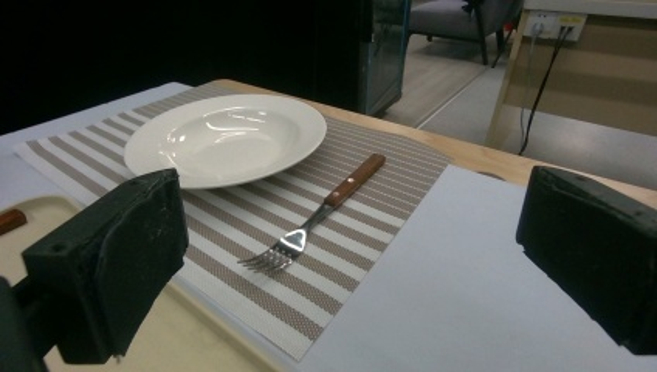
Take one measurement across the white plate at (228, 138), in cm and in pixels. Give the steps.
True size: about 20.9 cm
Opposite edges: (124, 155), (326, 126)
Size in the image = sqrt((326 - 124)^2 + (155 - 126)^2) = 204 px
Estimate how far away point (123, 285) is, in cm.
6.4
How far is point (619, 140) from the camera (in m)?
1.823
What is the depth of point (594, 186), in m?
0.075
